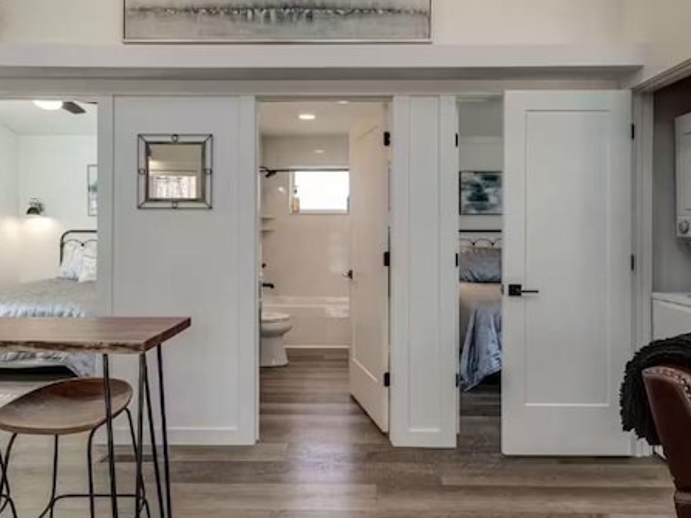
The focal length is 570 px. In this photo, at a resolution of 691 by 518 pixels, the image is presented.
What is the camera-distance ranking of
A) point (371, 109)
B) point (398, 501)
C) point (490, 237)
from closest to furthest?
point (398, 501)
point (371, 109)
point (490, 237)

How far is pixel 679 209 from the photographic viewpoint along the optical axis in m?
3.05

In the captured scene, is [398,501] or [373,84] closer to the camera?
[398,501]

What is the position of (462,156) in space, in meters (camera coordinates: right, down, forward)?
(1.25, -1.09, 6.13)

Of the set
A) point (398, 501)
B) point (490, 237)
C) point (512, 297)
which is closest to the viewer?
point (398, 501)

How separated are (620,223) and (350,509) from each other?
2028 mm

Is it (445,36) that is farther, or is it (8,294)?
(8,294)

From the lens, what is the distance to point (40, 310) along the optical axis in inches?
175

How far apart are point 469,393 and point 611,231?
1.83 metres

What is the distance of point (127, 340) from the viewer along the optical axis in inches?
66.2

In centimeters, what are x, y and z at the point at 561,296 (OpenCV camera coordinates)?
(116, 20, 310)

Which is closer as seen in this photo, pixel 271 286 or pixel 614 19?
pixel 614 19

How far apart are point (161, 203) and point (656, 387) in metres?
2.60

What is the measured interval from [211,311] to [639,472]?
241 cm

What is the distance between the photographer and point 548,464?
3.05 m

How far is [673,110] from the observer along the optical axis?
10.6 feet

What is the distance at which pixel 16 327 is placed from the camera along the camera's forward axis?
193 cm

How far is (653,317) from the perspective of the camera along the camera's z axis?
10.1ft

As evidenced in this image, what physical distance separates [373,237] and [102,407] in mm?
2085

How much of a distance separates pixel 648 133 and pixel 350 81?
1653 mm

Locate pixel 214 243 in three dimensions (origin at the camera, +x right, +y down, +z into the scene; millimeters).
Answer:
(-745, -88, 3243)

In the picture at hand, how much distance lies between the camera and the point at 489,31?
3.27 meters

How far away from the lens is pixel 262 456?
310cm
